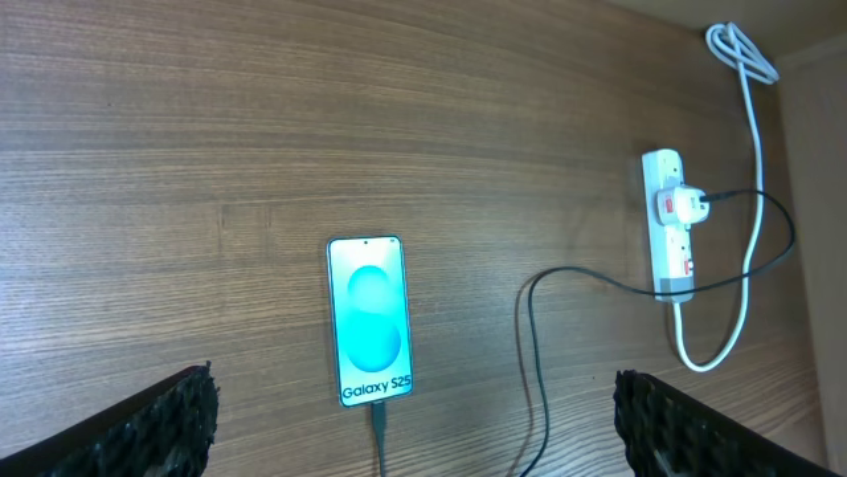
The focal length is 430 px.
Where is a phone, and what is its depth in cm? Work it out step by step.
Location: (368, 302)
Edges: (364, 238), (377, 399)
Span in pixels = √((377 - 364)² + (399 - 238)²) = 162 px
True span ≈ 14.3 cm
Depth = focal length × true span / span in pixels = 430 × 14.3 / 162 = 38.0 cm
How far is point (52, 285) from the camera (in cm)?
29.1
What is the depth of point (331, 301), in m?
0.38
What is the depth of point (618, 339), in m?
0.54
